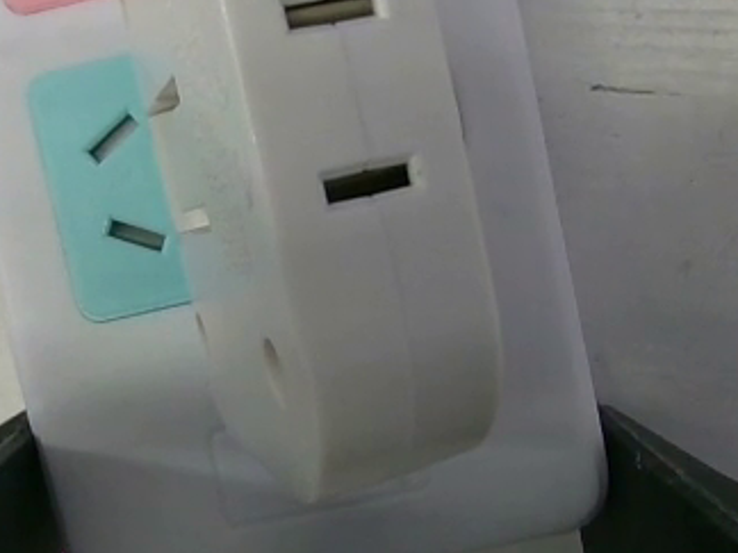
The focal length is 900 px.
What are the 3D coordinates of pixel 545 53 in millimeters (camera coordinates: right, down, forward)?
(28, -35, 145)

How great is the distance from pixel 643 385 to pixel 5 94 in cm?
10.6

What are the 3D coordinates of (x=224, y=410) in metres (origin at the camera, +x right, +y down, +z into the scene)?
(-0.019, 0.018, 0.117)

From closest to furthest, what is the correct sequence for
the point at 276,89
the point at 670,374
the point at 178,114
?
1. the point at 276,89
2. the point at 178,114
3. the point at 670,374

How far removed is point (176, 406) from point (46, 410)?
0.018 meters

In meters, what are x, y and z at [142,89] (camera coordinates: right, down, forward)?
(-0.030, -0.025, 0.118)

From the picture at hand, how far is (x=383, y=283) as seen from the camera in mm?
83

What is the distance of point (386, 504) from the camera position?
121 mm

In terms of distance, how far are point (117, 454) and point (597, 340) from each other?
7.9 cm

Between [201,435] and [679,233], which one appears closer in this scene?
[201,435]

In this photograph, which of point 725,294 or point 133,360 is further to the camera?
point 725,294

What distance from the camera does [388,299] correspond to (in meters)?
0.083

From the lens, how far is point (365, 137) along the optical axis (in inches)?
3.26

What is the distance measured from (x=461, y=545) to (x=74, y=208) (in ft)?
0.229

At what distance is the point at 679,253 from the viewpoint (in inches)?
5.60

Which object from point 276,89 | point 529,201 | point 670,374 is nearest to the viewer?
point 276,89

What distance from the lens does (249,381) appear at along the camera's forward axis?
4.03 inches

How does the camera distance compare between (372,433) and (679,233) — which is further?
(679,233)

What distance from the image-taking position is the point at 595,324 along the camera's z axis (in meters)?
0.149

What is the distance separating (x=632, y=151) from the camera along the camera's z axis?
0.468 ft

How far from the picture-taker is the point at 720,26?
136 millimetres

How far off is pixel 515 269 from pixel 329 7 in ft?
0.172

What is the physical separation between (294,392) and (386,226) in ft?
0.061
